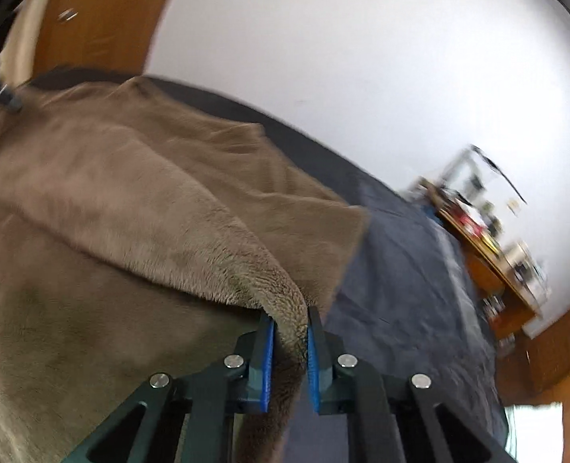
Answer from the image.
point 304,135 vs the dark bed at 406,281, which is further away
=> point 304,135
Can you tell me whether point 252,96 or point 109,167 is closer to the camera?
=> point 109,167
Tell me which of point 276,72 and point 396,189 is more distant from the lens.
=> point 396,189
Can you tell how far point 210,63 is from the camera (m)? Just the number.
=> 1.356
